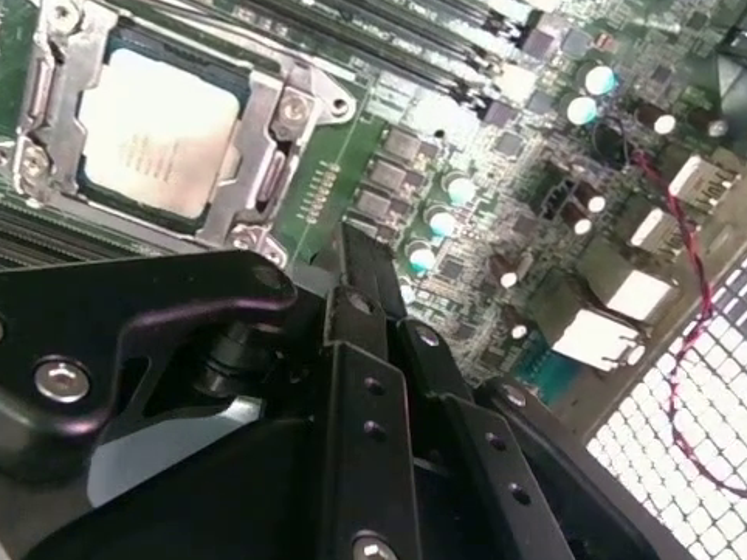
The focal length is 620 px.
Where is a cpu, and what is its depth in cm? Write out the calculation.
Location: (161, 131)
Opposite edges: (81, 104), (220, 160)
Size in the image = sqrt((220 - 81)**2 + (160 - 104)**2) = 150 px
Actual size ~ 4.4 cm
Distance from the camera = focal length * actual size / size in the image = 620 * 4.4 / 150 = 18.2 cm
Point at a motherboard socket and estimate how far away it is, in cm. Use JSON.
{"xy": [268, 143], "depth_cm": 18.9}
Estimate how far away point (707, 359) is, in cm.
17.2
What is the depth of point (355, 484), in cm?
7.1
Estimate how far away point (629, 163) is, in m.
0.18
